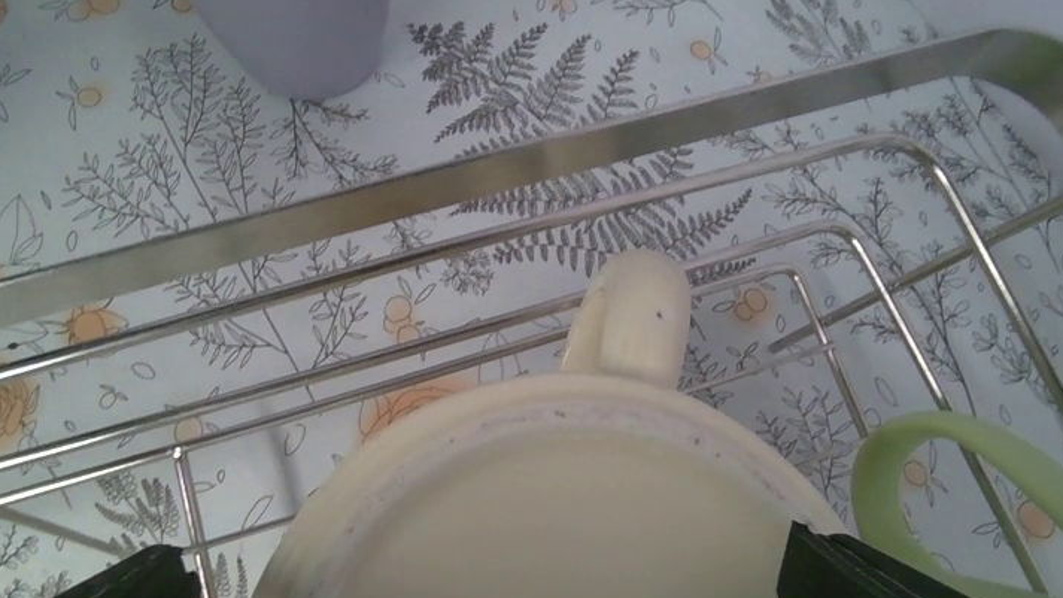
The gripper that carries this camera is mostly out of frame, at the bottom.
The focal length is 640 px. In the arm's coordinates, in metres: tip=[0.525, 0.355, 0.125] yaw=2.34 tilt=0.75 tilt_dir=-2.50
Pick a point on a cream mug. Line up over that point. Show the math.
Cream mug: at (528, 554)
Going straight down, the gripper lands at: (503, 578)
Gap right in the picture ~ 0.004 m
Gap up in the picture ~ 0.003 m
Picture right, in the arm's axes = (cos(yaw), sin(yaw)) = (cos(2.34), sin(2.34)) = (-0.696, 0.718)
Picture up, in the arm's axes = (-sin(yaw), cos(yaw)) = (-0.718, -0.696)
Move = gap right * picture right + gap up * picture up = 0.004 * (-0.696, 0.718) + 0.003 * (-0.718, -0.696) = (-0.005, 0.001) m
Goal = tip + move = (0.525, 0.355) + (-0.005, 0.001) = (0.520, 0.356) m
Distance to move = sqrt((-0.005)**2 + 0.001**2) = 0.005 m
Lined up to begin with (within 0.02 m)? 0.005 < 0.02, so yes
